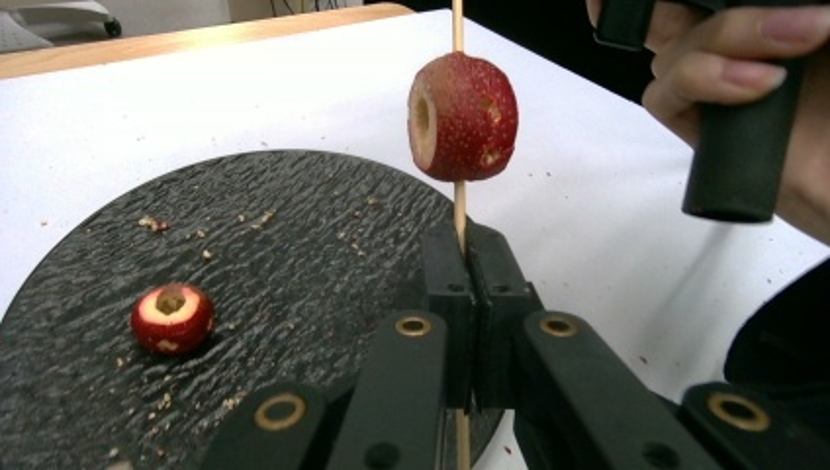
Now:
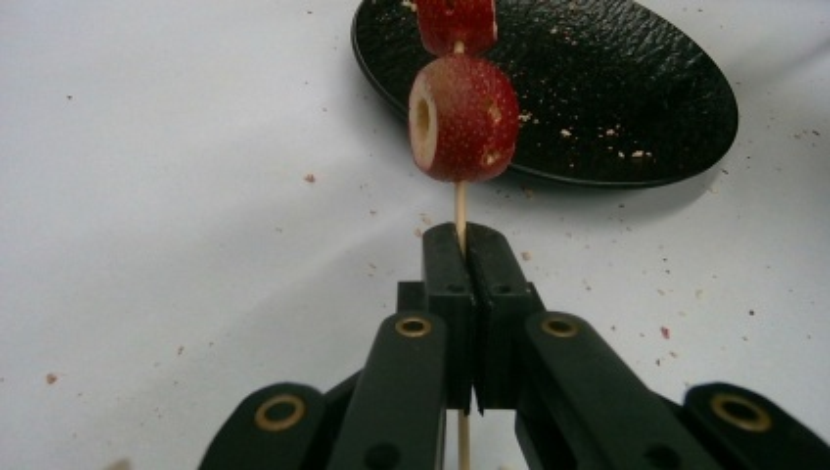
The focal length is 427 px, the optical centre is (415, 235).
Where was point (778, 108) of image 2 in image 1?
[604, 323]
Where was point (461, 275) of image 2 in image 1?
on the gripper
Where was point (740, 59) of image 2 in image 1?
[577, 246]
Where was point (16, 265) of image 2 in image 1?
out of view
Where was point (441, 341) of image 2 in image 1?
on the gripper
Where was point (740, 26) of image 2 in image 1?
[588, 195]
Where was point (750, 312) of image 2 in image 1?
out of view
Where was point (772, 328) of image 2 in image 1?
out of view
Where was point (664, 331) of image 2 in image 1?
out of view
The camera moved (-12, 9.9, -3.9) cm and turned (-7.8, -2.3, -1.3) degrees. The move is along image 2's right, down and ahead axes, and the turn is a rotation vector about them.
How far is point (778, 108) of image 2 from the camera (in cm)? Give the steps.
Match in image 1: (604, 323)
Lens distortion: small
Corrected for the turn = (604, 323) rotated by (7.8, 2.3, 1.3) degrees = (620, 269)
Shift in y = 269 - 108 = 161 px
Pixels from centre = 269 - 235 = 34 px
Depth = (focal length * move down - pixels from centre * move ahead) / shift = (427 * 9.9 - 34 * (-3.9)) / 161 = (4227.3 - (-132.6)) / 161 = 4359.9 / 161 = 27.1 cm
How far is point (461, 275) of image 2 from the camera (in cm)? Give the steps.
Match in image 1: it moves with the camera, so can't triangulate
Depth by eye ~ 8.0 cm
